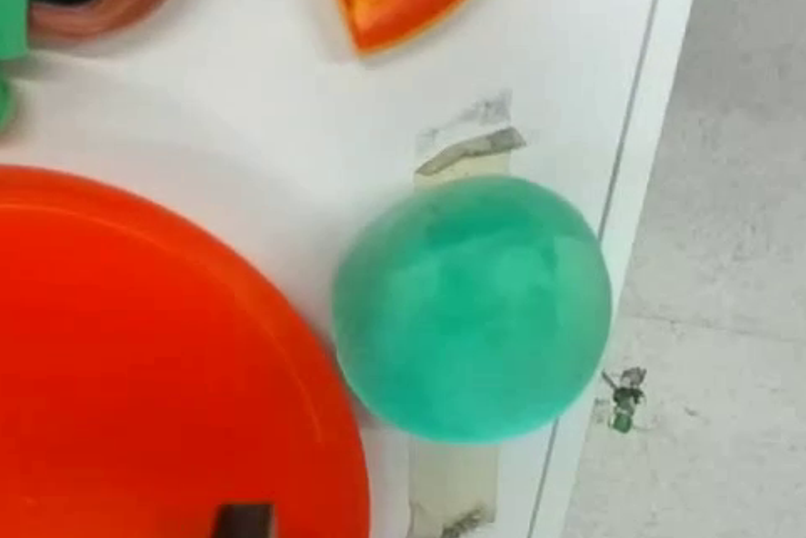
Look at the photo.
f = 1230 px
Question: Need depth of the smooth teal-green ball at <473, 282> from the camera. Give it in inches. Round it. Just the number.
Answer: 11

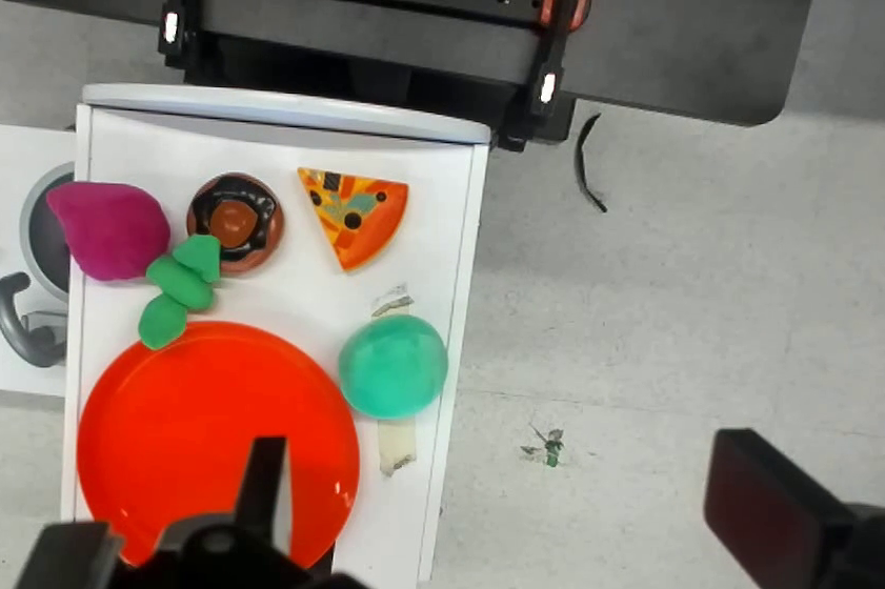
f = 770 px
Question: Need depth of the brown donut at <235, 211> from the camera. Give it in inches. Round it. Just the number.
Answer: 18

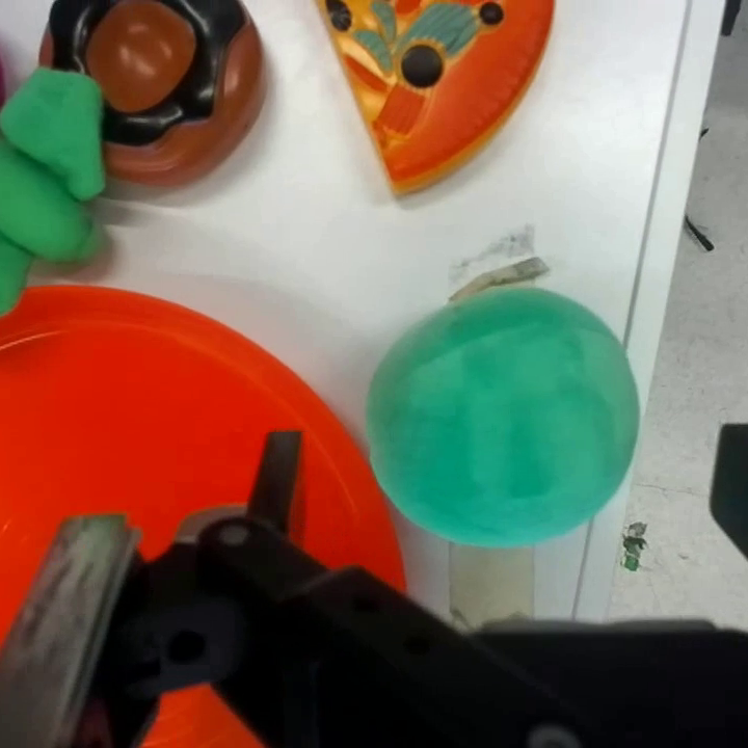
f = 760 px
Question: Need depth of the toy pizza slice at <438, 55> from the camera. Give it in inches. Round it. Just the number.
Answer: 8

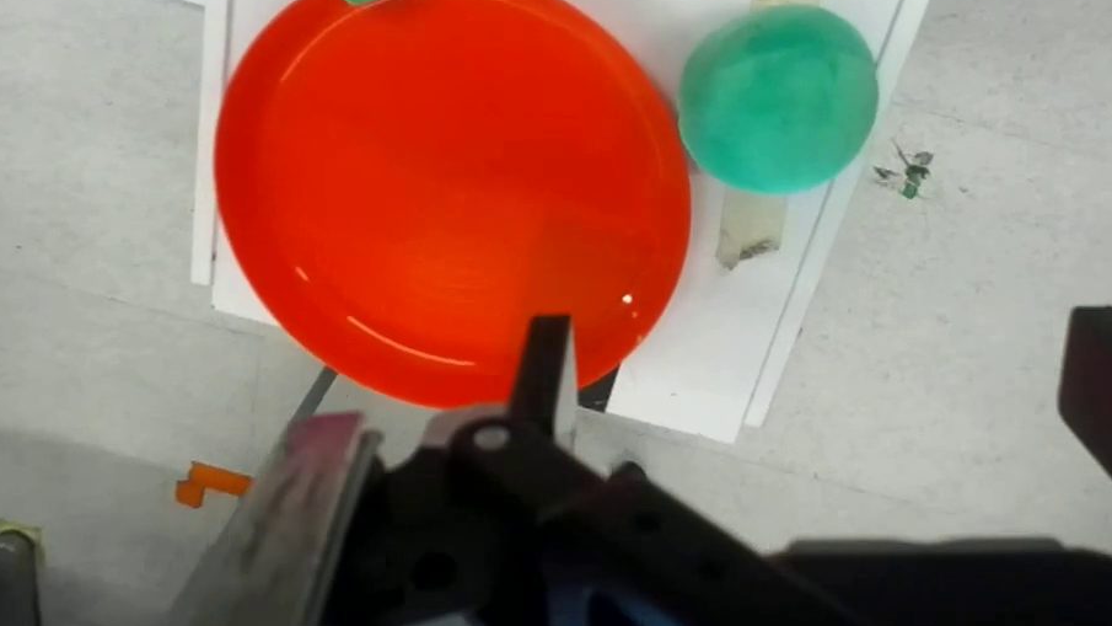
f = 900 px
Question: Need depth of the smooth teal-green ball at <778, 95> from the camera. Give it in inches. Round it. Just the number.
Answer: 11

